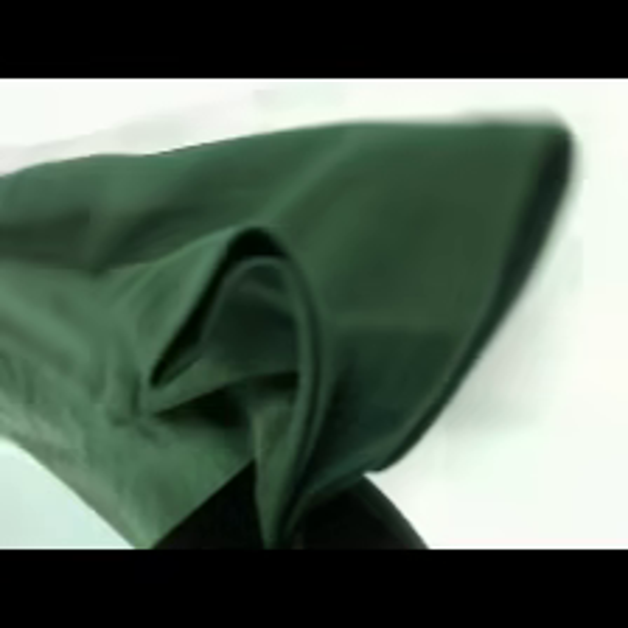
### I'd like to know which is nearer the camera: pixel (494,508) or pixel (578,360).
Pixel (578,360)

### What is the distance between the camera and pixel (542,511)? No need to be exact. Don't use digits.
Two hundred twenty-six millimetres

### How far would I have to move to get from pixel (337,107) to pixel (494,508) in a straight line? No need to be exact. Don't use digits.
One hundred fifty-six millimetres

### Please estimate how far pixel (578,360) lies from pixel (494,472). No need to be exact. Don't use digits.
Fifty-three millimetres

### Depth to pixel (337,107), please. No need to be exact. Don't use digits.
Two hundred twenty-eight millimetres

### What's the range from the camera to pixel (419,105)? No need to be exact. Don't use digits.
Two hundred eleven millimetres

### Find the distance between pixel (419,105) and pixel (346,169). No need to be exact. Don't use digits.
Thirty-two millimetres

